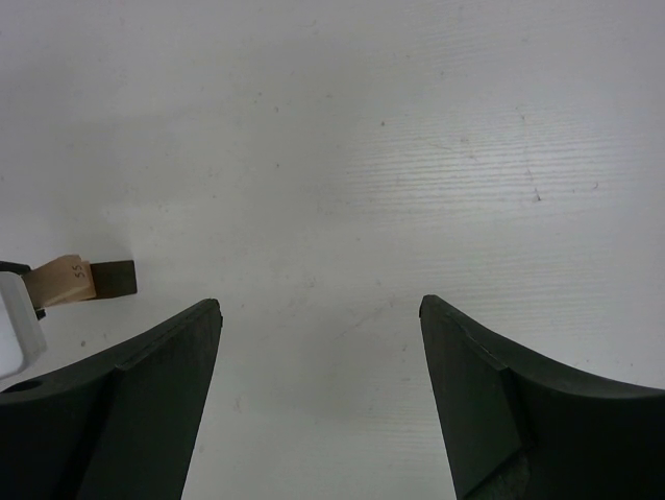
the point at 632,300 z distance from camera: 27.7 cm
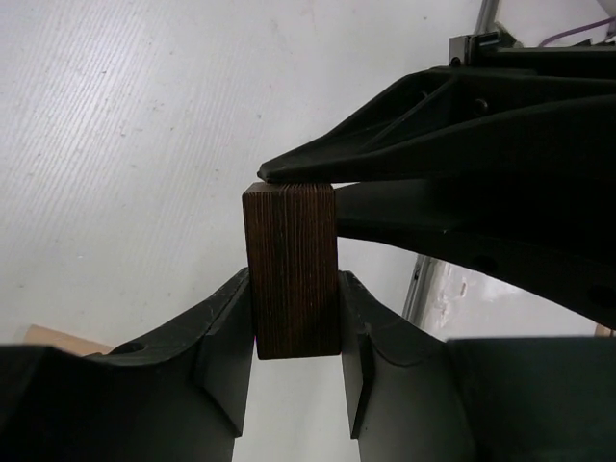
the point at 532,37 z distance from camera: 57.0 cm
